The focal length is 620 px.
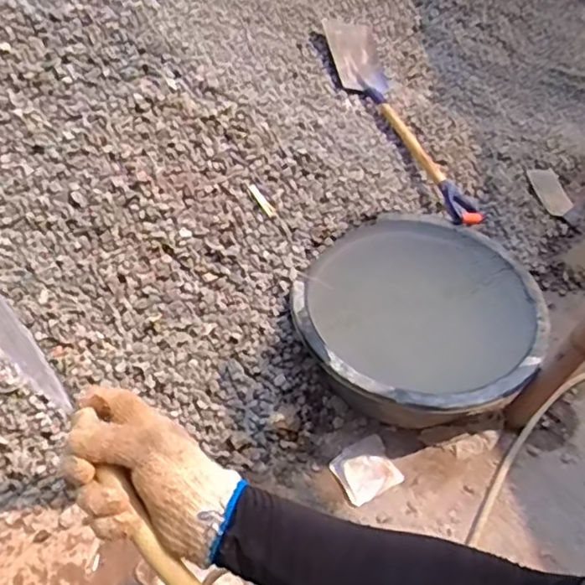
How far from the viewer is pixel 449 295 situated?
1959 millimetres

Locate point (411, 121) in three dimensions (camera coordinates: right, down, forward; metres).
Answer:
(0.466, -0.666, 2.405)

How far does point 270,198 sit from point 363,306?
445 mm

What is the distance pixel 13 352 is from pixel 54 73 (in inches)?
56.11

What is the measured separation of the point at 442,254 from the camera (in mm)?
1994

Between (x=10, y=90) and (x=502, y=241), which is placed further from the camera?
(x=502, y=241)

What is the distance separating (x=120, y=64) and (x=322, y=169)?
67.8 centimetres

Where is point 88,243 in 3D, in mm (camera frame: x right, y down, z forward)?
(-569, -137, 1719)

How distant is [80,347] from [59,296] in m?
0.153

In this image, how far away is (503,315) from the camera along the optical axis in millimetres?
1937

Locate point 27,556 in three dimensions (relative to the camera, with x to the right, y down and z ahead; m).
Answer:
(-0.681, 0.677, 1.582)

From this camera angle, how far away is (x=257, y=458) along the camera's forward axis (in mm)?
1750

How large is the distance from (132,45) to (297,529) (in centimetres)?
164.5

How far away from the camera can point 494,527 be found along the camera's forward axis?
65.41 inches

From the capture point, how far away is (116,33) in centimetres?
176.2

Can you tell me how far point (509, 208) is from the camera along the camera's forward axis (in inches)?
95.37

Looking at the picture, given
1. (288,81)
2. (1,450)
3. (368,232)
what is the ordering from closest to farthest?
(1,450) → (368,232) → (288,81)

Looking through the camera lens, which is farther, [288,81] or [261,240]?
[288,81]

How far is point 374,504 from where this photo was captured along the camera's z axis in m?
1.699

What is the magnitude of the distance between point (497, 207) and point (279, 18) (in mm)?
1140

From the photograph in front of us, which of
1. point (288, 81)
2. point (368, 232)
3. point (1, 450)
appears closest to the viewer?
point (1, 450)

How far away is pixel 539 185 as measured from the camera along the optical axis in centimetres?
261.6
